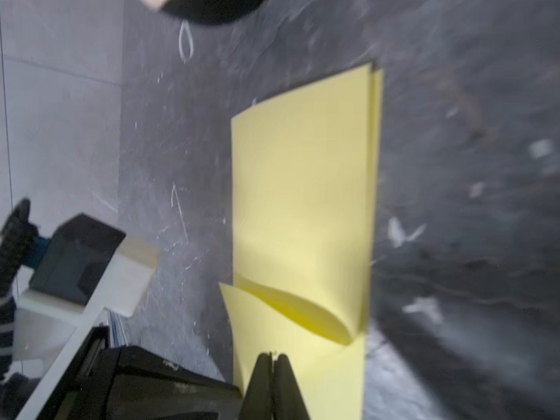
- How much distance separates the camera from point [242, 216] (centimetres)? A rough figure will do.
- 17 cm
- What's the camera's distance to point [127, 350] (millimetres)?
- 165 mm
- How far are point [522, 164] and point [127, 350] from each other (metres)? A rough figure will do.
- 0.21 m
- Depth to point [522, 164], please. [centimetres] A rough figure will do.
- 7 cm
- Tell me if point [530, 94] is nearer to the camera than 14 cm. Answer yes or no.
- yes
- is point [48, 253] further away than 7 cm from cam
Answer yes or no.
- yes
